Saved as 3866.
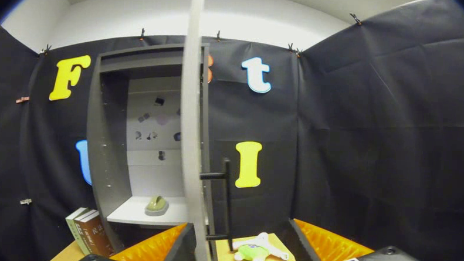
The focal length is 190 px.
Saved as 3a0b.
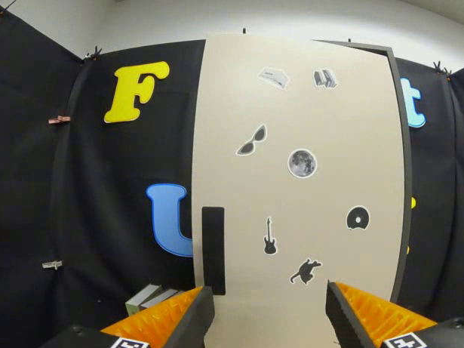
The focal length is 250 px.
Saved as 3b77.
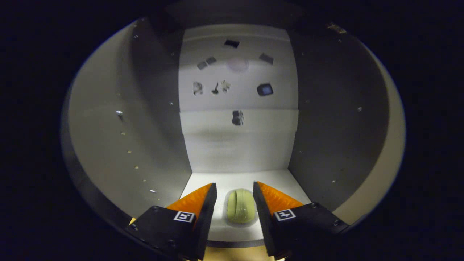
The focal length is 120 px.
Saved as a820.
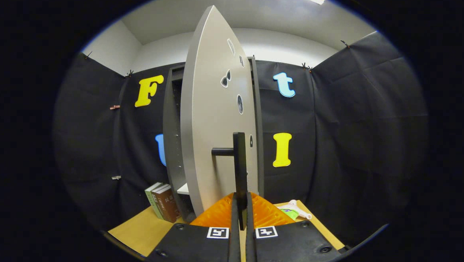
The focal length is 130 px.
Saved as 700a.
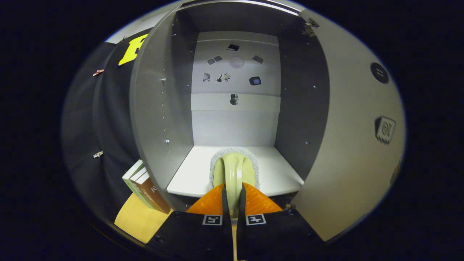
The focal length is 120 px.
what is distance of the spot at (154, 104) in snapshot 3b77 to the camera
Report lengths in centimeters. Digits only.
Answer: 19.1
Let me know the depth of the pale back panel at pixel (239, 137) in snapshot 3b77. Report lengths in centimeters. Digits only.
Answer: 34.9
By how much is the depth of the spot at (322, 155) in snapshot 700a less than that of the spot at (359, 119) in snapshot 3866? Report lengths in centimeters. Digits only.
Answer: 62.6
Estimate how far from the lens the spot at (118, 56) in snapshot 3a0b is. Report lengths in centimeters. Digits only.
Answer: 102.4
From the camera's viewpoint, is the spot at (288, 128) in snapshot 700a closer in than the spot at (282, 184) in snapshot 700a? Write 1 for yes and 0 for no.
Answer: 0
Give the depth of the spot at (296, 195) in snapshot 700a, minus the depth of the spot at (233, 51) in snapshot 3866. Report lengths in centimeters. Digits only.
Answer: -97.9
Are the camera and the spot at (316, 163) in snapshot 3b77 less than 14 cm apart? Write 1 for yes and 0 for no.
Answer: 0
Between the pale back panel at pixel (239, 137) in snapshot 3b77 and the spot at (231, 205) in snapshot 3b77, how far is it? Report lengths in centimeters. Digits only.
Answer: 21.5
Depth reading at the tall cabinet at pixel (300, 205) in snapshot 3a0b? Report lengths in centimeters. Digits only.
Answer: 35.3
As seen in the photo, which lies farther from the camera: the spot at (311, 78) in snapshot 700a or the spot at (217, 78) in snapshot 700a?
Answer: spot at (217, 78) in snapshot 700a
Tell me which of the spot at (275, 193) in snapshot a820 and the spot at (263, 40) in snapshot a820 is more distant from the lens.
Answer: spot at (263, 40) in snapshot a820
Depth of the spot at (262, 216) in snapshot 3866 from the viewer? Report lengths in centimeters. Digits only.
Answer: 113.6
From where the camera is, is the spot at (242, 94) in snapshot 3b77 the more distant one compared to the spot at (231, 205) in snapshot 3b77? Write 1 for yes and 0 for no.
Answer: 1
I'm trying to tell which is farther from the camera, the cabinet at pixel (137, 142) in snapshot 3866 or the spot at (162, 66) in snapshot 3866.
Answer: cabinet at pixel (137, 142) in snapshot 3866
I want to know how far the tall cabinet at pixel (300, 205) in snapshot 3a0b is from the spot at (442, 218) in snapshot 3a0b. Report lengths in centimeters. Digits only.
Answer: 99.6
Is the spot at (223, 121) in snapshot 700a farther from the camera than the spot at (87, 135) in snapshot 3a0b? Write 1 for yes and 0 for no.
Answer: 0
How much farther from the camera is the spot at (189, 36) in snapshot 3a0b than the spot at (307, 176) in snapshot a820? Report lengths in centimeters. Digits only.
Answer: 24.9
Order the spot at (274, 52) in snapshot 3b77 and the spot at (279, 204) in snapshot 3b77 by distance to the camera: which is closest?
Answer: spot at (279, 204) in snapshot 3b77
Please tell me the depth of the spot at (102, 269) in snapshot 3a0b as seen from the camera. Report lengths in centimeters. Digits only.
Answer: 87.7
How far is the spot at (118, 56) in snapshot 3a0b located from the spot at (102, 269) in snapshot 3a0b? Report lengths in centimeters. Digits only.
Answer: 113.4
